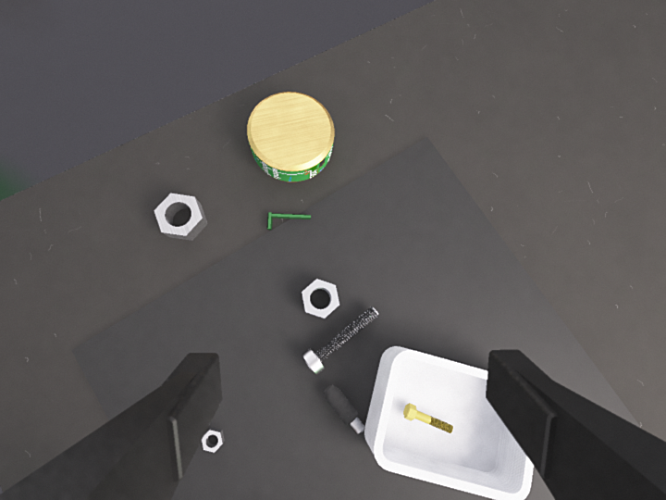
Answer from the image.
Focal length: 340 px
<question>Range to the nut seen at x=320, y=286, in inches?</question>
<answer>12.7 inches</answer>
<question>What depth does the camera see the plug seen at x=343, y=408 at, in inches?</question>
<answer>12.0 inches</answer>
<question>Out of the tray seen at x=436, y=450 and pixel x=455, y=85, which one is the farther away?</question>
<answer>pixel x=455, y=85</answer>
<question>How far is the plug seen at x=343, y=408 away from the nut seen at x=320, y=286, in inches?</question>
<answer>4.3 inches</answer>
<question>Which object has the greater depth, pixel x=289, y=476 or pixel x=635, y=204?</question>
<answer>pixel x=635, y=204</answer>
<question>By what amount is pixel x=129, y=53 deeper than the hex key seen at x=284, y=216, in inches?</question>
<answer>30.4 inches</answer>
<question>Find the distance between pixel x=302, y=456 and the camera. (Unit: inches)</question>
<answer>12.2 inches</answer>
